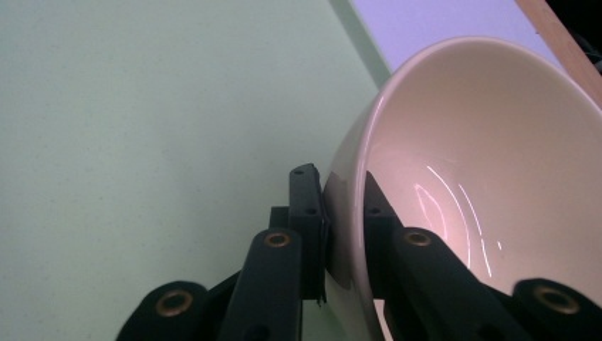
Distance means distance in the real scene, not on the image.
(1) Distance from the spot at column 260, row 19 to the spot at column 74, row 272? No need to be exact.
Solution: 0.18 metres.
(2) dist the spot at column 298, row 53 to the spot at column 66, row 195? No need to be exact.
Solution: 0.15 metres.
(3) For this image, determine the depth of the spot at column 298, row 53. No need to be exact.
Solution: 0.20 metres.
